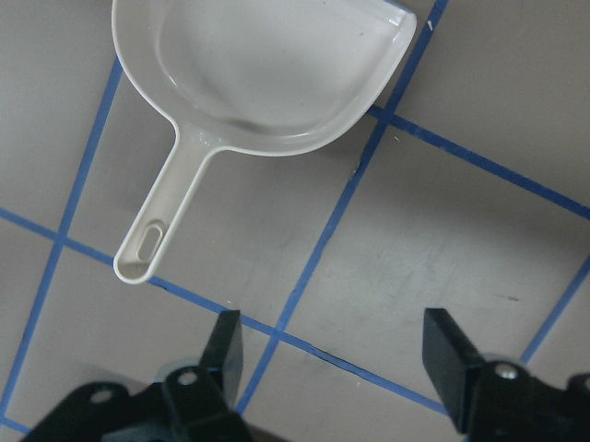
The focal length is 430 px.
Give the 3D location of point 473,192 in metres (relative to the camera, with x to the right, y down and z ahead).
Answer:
(0.159, -0.025, 0.401)

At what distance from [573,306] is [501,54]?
0.827 feet

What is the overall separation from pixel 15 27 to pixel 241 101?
211mm

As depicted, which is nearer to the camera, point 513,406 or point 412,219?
point 513,406

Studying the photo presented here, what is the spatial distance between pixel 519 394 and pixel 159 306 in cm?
39.4

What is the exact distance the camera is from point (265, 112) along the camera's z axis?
0.386m

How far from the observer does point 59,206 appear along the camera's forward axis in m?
0.416

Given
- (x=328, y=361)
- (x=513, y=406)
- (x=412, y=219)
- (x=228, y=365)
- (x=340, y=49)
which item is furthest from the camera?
(x=328, y=361)

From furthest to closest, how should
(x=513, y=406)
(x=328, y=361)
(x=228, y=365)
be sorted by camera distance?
(x=328, y=361), (x=228, y=365), (x=513, y=406)

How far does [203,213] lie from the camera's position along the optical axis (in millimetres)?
413

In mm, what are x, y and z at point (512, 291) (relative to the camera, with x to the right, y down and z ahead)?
(205, 70, 421)

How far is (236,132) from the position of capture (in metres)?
0.380

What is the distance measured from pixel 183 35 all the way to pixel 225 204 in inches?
6.04

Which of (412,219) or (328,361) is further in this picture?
(328,361)

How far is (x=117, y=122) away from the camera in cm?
39.6

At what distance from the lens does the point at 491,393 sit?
0.324 ft

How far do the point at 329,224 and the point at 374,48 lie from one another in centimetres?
16.2

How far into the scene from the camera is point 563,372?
43.9cm

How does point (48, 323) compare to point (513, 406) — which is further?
point (48, 323)

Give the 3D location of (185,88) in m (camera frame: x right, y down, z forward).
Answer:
(-0.104, -0.117, 0.383)

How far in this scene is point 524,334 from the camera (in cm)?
43.1

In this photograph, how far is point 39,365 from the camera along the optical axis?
0.458 meters

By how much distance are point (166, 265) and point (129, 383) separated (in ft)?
0.470
